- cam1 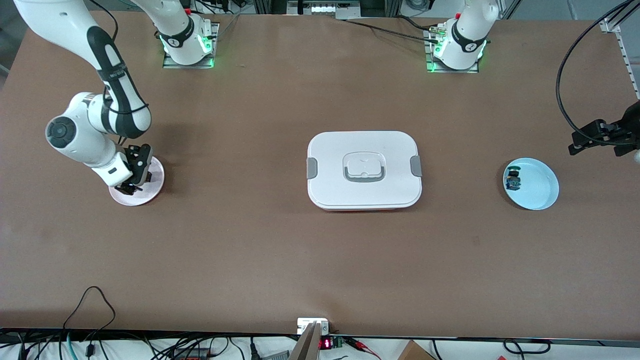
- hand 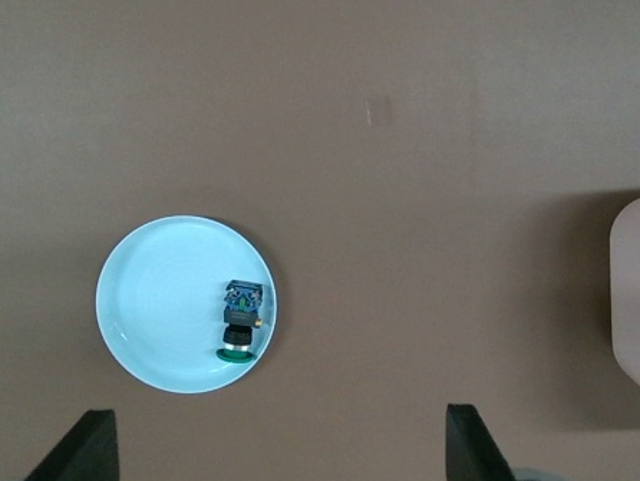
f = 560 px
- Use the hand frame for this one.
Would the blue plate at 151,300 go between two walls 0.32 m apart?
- Yep.
